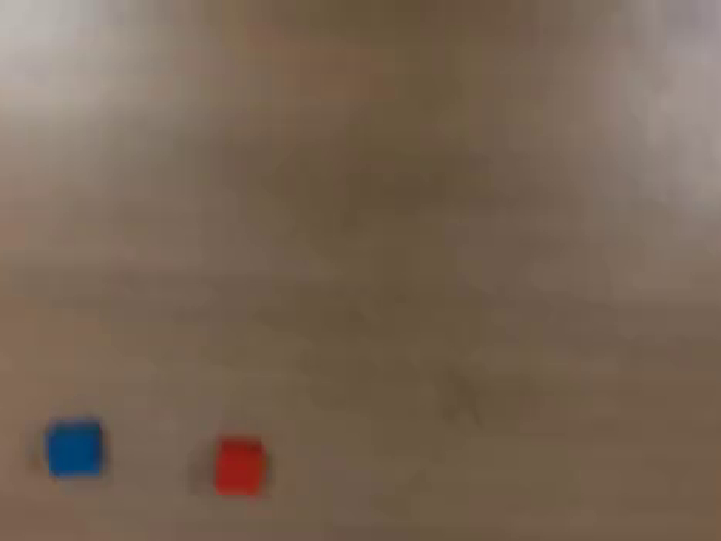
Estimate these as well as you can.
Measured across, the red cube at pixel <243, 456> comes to 3 cm.
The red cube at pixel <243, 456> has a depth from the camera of 52 cm.
